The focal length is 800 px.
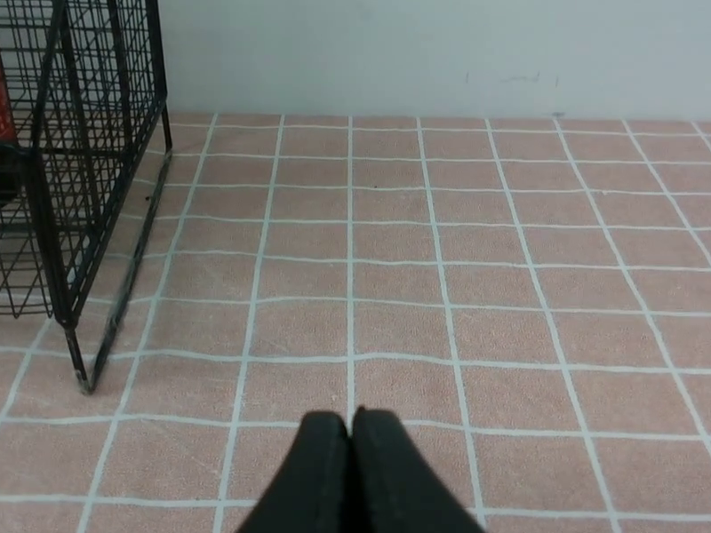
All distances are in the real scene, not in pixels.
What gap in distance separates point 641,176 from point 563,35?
0.13 meters

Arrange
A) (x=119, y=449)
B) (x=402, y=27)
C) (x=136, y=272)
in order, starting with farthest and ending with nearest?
(x=402, y=27)
(x=136, y=272)
(x=119, y=449)

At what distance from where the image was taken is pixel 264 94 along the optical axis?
2.063ft

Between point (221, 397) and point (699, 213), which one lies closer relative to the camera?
point (221, 397)

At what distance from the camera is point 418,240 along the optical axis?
0.48 m

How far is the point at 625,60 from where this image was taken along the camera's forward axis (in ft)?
2.05

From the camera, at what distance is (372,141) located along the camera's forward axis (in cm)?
59.4

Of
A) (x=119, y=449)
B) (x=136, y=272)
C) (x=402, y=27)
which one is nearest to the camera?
(x=119, y=449)

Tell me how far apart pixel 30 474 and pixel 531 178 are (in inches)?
14.61

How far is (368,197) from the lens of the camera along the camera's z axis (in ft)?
1.73

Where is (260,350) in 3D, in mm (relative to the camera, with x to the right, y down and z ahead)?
(-47, 42, 396)

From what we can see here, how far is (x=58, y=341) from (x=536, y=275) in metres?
0.26

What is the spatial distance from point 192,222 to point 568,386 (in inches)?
9.40

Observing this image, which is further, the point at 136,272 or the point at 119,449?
the point at 136,272

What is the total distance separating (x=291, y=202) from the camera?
1.690ft

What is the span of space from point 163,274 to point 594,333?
9.10 inches

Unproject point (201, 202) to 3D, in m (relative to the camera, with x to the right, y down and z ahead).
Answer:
(-0.098, -0.041, 0.508)

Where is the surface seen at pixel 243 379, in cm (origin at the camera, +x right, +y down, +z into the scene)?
(-5.3, 5.4, 37.9)

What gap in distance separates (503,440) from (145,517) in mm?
154

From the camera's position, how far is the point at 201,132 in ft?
1.94

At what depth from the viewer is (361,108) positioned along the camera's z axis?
25.21 inches

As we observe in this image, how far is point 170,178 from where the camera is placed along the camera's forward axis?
1.740ft

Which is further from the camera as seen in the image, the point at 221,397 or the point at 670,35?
the point at 670,35
